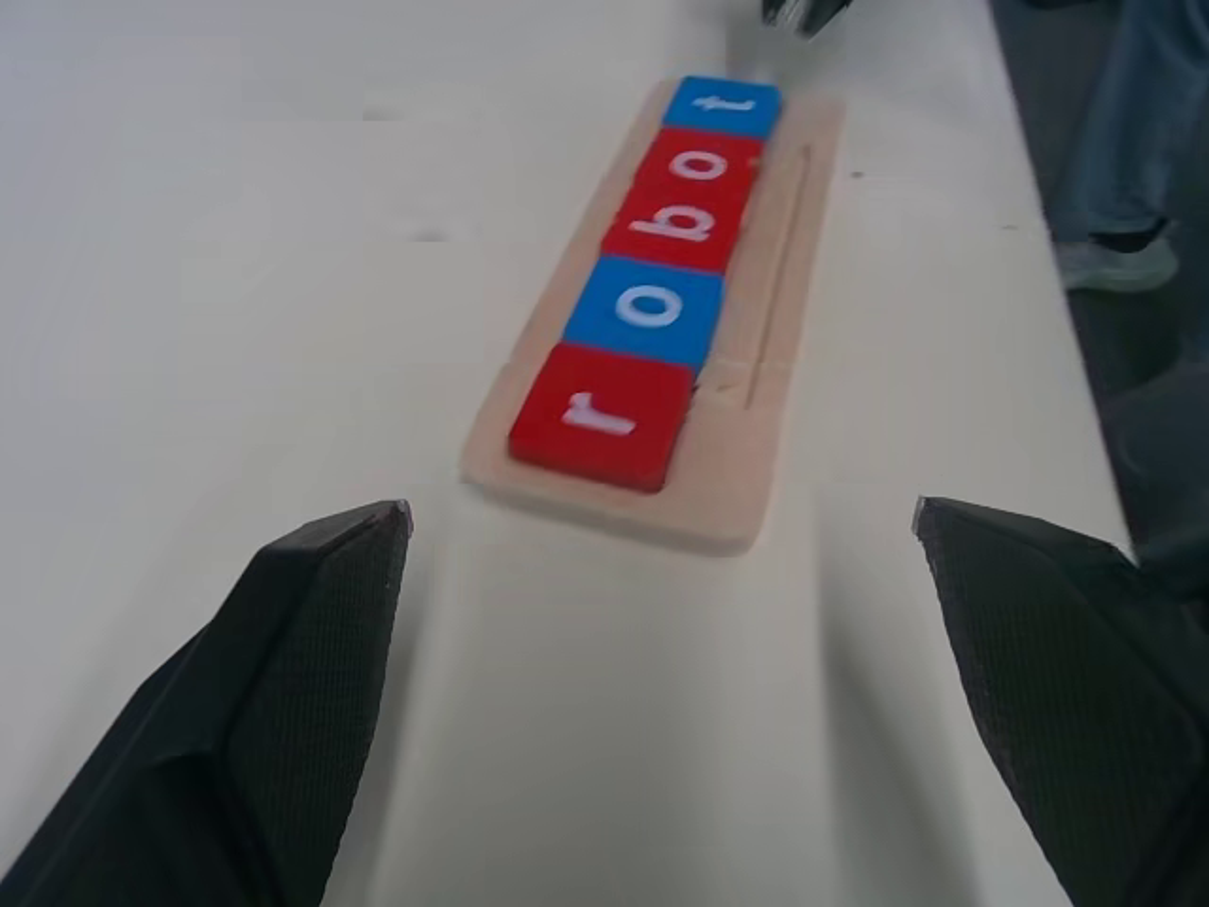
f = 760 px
Query: Set the gripper width for the red block @ <601, 414>: how wide is it in meters?
Result: It measures about 0.032 metres.
